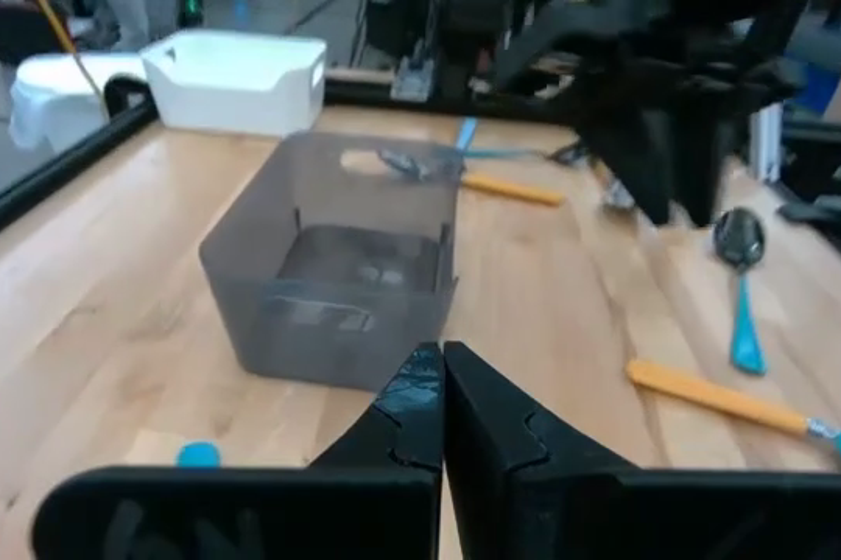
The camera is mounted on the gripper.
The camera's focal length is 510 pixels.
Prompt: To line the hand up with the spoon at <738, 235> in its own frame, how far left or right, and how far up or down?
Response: The alignment correction needed for the spoon at <738, 235> in the gripper frame is 11.4 in right and 2.0 in down.

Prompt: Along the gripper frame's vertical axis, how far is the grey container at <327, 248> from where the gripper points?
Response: The up/down offset of the grey container at <327, 248> from the tool axis, in the gripper's frame, is 2.3 in down.

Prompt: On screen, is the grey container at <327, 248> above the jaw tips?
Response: Yes.

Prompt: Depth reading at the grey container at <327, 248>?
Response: Depth: 16.5 in.

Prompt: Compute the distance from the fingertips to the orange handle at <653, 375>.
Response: Looks like 10.3 in.

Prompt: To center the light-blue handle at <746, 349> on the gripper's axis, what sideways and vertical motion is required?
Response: The gripper should go 9.2 in right and 4.0 in down.

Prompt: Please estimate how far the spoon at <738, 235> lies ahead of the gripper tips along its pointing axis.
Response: Around 12.8 in to go.

